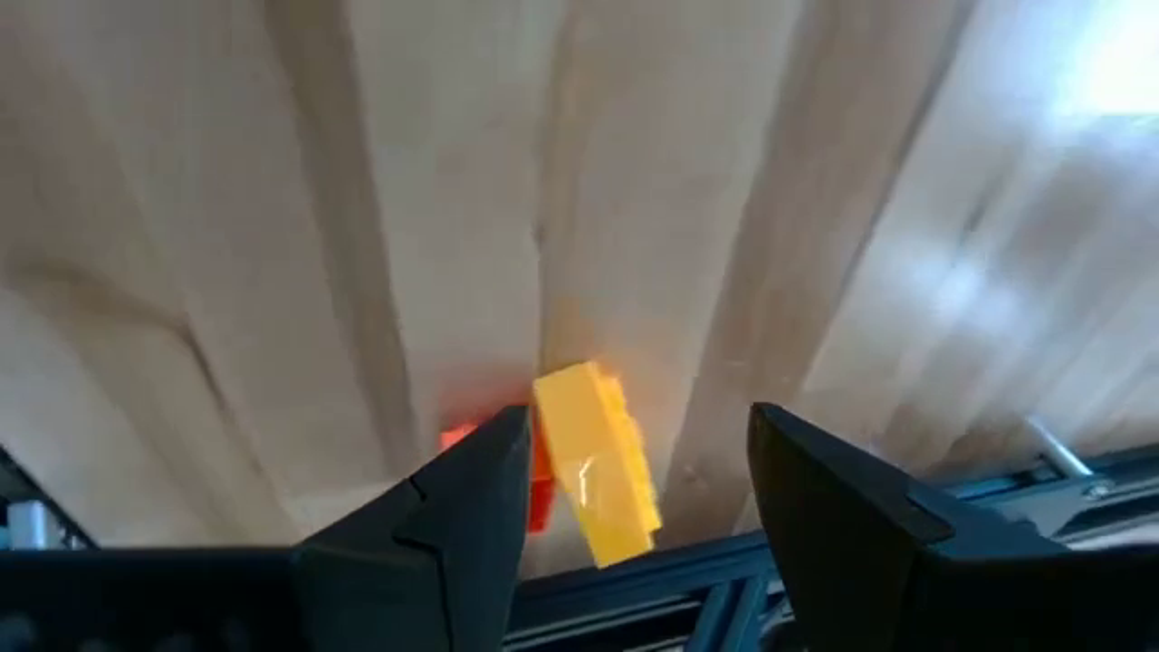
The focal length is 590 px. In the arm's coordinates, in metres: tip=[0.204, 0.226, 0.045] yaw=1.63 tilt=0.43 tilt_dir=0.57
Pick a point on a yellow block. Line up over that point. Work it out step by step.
Yellow block: pixel (598, 460)
Going straight down, the gripper lands at: (588, 265)
Offset right in the image ~ -0.003 m
Offset up in the image ~ -0.047 m
Image right, in the arm's axes = (cos(yaw), sin(yaw)) = (cos(1.63), sin(1.63)) = (-0.059, 0.998)
Image up, in the arm's axes = (-sin(yaw), cos(yaw)) = (-0.998, -0.059)
Move = offset right * image right + offset up * image up = -0.003 * (-0.059, 0.998) + (-0.047) * (-0.998, -0.059) = (0.047, 0.000) m
Goal = tip + move = (0.204, 0.226) + (0.047, 0.000) = (0.251, 0.226) m
Distance to move = sqrt(0.047**2 + 0.000**2) = 0.047 m
Lined up already (within 0.02 m)? 0.047 >= 0.02, so no
